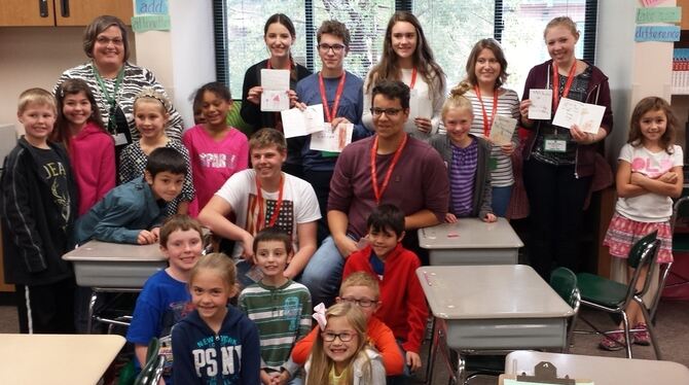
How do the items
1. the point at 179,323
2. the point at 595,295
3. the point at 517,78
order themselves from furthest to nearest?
the point at 517,78, the point at 595,295, the point at 179,323

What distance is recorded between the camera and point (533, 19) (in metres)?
4.93

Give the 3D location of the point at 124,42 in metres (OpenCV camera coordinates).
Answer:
(-1.23, -0.84, 3.79)

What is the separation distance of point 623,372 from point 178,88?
10.9 feet

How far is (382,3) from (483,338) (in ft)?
10.8

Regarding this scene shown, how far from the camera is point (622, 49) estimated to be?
4285mm

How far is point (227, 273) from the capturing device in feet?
7.84

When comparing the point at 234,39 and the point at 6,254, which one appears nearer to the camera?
the point at 6,254

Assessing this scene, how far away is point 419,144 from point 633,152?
138 cm

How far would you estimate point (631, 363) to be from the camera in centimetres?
190

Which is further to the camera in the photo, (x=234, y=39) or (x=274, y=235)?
(x=234, y=39)

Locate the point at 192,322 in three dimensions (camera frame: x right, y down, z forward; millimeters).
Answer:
(-524, 449, 2332)

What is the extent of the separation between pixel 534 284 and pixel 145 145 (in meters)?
2.11

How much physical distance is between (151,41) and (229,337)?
8.22ft

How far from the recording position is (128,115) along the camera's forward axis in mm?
3742

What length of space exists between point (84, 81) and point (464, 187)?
2.09 meters

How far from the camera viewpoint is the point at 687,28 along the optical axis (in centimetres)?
412

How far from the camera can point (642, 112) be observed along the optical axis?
3.77 m

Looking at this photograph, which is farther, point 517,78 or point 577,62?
point 517,78

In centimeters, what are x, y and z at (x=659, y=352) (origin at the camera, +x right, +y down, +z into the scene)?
(162, 82, 348)

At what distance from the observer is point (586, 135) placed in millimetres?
3734

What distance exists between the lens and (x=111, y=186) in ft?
11.6

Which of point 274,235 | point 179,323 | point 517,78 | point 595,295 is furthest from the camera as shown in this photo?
point 517,78
